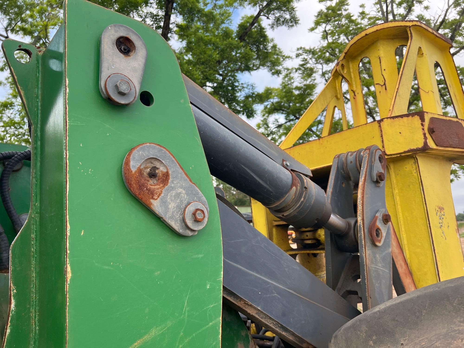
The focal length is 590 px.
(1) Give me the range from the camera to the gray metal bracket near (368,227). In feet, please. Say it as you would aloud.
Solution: Six feet.
